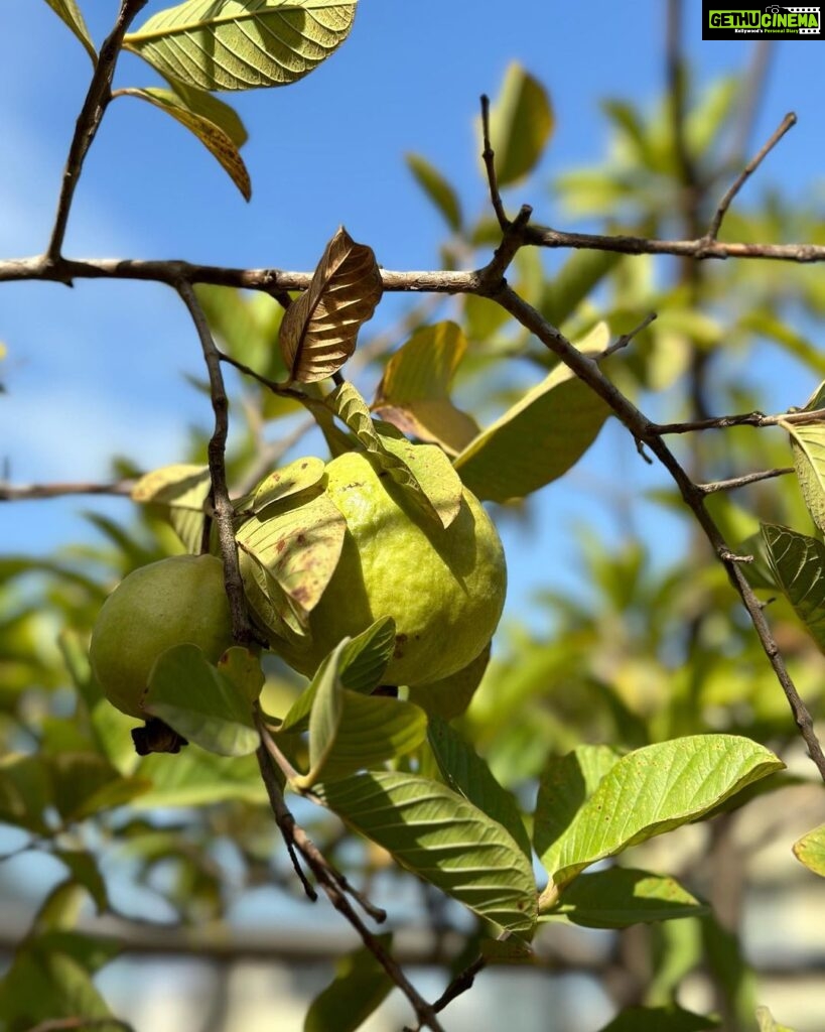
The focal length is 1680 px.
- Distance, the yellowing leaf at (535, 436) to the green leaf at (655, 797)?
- Straight line: 0.157 m.
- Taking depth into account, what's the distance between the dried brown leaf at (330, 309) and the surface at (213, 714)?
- About 0.147 m.
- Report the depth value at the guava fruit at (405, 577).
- About 0.509 m from the camera.
